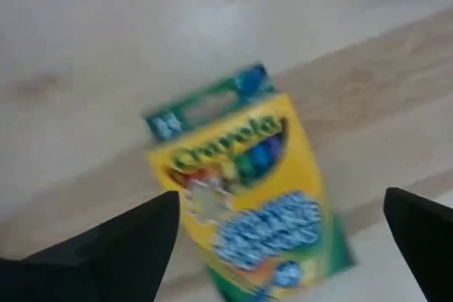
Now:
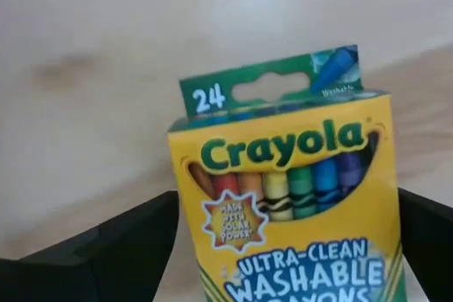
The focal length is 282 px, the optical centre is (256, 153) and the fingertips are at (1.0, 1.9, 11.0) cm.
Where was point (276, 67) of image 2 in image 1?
[211, 92]
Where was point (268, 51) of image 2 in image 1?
[199, 74]
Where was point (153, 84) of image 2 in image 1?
[115, 100]
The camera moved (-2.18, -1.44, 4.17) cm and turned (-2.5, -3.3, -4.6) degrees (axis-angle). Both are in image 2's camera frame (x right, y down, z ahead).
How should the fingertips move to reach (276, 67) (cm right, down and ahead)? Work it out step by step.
Match in image 1: (211, 92)
Lens distortion: small
With the camera's turn undone = (211, 92) rotated by (2.5, 3.3, 4.6) degrees = (233, 77)
Disparity in x = 233 − 276 = -43 px
Pixels from centre = 233 − 256 = -23 px
Depth = (focal length × move right − pixels from centre × move ahead) ÷ disparity = (282 × (-2.18) − (-23) × 4.17) ÷ (-43) = (-614.76 − (-95.91)) ÷ (-43) = -518.85 ÷ (-43) = 12.1 cm
Right of the camera = (x − centre x) × depth ÷ focal length = (276 − 256) × 12.1 ÷ 282 = 0.9 cm
Down from the camera = (y − centre y) × depth ÷ focal length = (67 − 153) × 12.1 ÷ 282 = -3.7 cm
Offset = (right, down, depth) − fingertips = (0.9, -3.7, 12.1) − (1.0, 1.9, 11.0) = (-0.1, -5.6, 1.1) cm
Between the fingers? no
